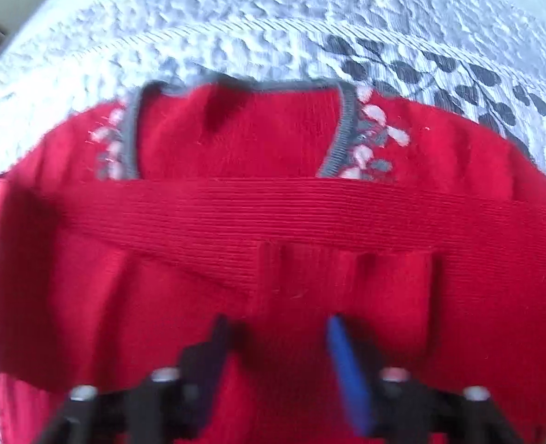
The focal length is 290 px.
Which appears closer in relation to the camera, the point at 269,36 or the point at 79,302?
the point at 79,302

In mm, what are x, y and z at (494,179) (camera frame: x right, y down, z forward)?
(126, -29, 127)

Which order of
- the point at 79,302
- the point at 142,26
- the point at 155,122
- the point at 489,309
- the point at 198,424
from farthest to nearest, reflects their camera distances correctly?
the point at 142,26, the point at 155,122, the point at 79,302, the point at 489,309, the point at 198,424

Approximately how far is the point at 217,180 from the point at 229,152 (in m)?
0.019

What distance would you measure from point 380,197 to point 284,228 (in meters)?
0.050

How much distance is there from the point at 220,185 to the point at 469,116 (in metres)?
0.166

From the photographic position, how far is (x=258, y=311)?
12.4cm

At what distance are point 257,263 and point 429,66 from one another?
0.603 feet

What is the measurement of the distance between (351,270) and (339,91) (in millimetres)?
110

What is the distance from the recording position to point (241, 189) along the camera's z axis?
149 millimetres

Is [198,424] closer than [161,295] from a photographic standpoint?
Yes

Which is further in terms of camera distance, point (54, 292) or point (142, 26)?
point (142, 26)

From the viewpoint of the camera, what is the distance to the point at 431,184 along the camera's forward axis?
0.136 metres

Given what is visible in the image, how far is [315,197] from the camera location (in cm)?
14.1

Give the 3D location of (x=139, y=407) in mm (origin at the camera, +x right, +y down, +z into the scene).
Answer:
(-36, 47, 57)

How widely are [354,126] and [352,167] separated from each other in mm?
27

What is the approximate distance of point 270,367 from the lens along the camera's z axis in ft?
0.381

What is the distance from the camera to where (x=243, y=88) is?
17.2cm

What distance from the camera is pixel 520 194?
12.1 cm

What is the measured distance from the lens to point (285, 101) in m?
0.167

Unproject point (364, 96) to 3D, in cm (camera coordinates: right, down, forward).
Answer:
(5.4, -7.7, 15.6)

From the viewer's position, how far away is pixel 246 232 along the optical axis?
14.0 cm

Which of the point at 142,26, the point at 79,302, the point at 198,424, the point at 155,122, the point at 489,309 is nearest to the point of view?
the point at 198,424
